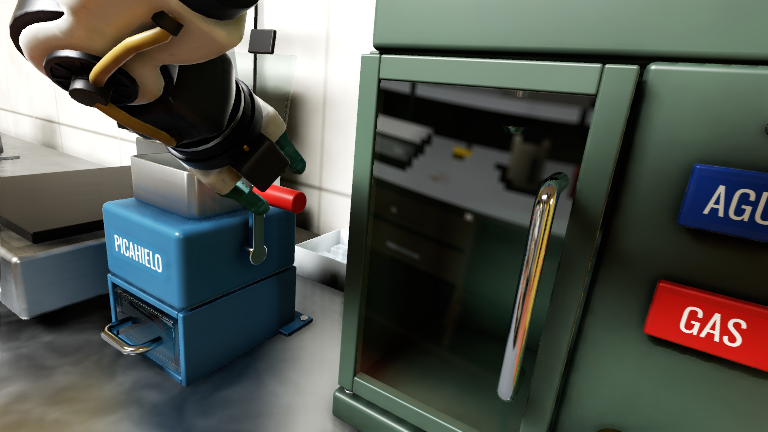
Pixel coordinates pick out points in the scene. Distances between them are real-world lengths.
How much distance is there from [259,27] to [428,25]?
2.320ft

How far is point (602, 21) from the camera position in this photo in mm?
240

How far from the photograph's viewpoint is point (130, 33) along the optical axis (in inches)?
6.70

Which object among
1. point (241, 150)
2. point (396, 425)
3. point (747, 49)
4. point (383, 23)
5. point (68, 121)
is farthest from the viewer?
point (68, 121)

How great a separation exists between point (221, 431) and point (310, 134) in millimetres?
611

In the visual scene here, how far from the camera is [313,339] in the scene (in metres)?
0.52

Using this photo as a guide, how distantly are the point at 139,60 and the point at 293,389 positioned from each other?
35.7cm

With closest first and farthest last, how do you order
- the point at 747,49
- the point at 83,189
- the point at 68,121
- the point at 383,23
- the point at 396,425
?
the point at 747,49
the point at 383,23
the point at 396,425
the point at 83,189
the point at 68,121

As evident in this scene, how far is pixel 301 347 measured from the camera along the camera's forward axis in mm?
506

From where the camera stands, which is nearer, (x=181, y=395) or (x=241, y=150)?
(x=241, y=150)

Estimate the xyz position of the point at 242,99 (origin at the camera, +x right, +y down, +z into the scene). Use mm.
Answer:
(-92, -76, 268)

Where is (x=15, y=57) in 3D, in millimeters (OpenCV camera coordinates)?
(-1379, -593, 1534)

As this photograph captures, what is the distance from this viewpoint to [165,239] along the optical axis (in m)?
0.39

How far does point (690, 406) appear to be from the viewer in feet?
0.84

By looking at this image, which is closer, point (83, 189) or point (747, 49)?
point (747, 49)

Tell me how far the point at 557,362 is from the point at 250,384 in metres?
0.31

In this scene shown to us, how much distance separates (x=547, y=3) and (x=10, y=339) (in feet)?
2.08

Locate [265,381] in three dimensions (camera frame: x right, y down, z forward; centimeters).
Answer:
(-12.8, 17.9, 44.3)

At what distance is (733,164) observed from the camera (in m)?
0.22

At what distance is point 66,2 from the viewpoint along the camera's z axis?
15.8 cm

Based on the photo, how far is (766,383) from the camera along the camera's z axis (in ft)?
0.76

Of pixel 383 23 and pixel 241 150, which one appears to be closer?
pixel 241 150

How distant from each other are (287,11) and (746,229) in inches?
33.05
